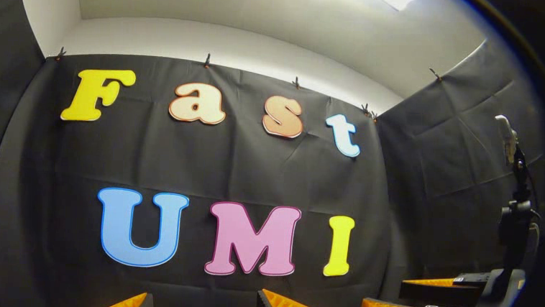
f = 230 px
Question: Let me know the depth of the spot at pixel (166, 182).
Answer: Roughly 28.7in from the viewpoint.

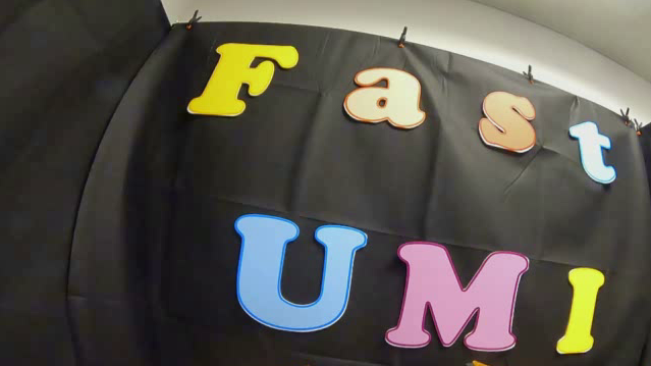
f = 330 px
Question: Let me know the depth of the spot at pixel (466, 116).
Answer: Roughly 33.8in from the viewpoint.

